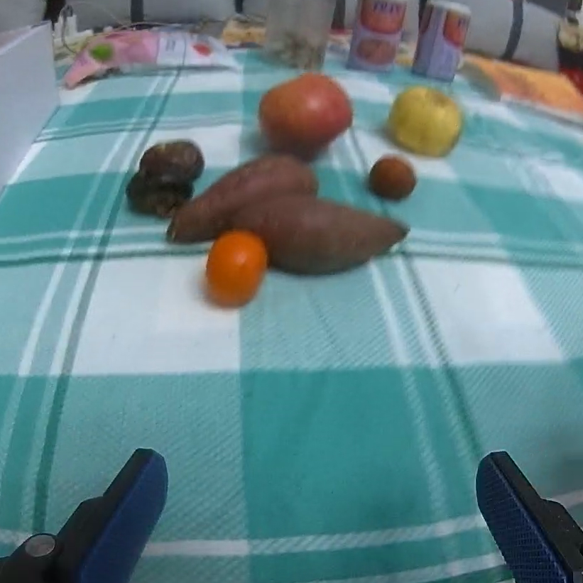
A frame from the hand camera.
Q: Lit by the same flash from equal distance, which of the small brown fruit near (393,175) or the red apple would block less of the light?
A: the small brown fruit
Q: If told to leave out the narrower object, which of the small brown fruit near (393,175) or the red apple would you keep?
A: the red apple
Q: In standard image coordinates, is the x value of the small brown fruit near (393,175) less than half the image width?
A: no
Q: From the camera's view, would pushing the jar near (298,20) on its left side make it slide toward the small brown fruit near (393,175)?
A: yes
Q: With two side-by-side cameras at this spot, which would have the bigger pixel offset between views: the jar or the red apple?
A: the red apple
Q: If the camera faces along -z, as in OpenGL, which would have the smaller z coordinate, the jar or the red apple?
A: the jar
